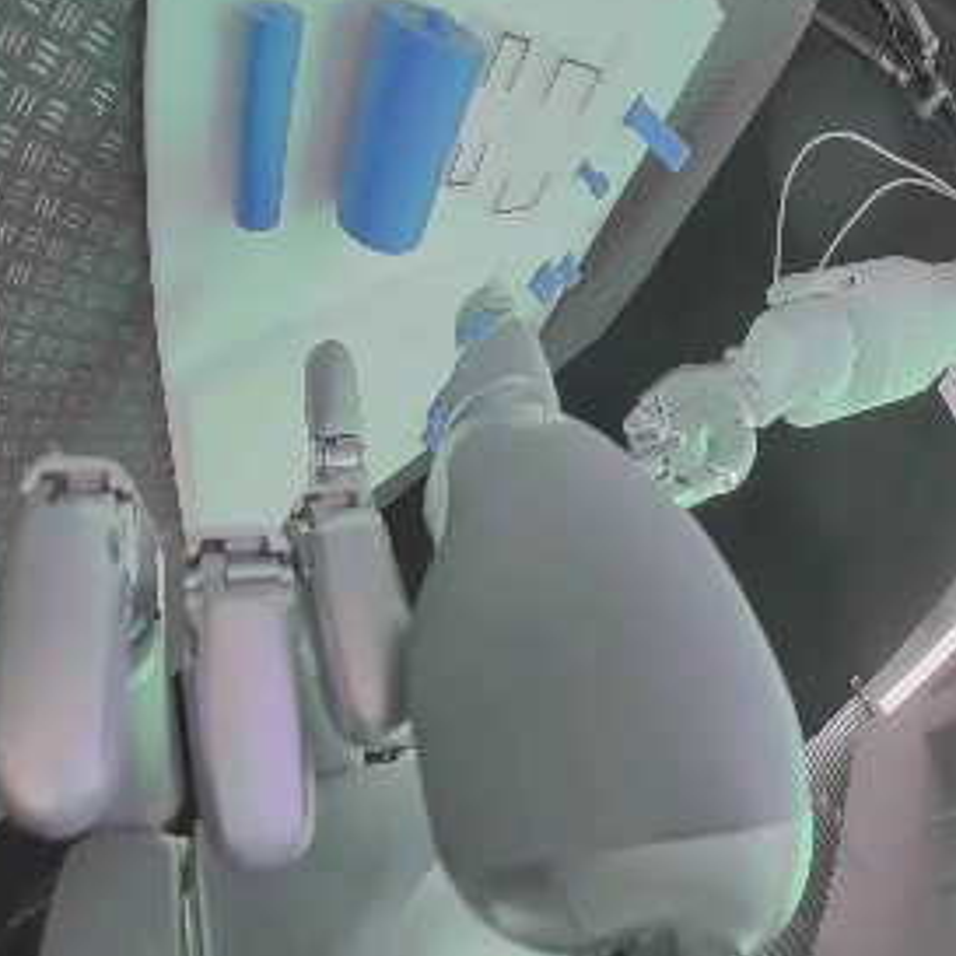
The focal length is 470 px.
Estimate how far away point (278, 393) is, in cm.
21.3
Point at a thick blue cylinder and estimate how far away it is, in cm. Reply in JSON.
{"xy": [421, 68], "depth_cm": 10.6}
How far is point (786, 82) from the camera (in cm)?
49.7
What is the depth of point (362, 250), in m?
0.187
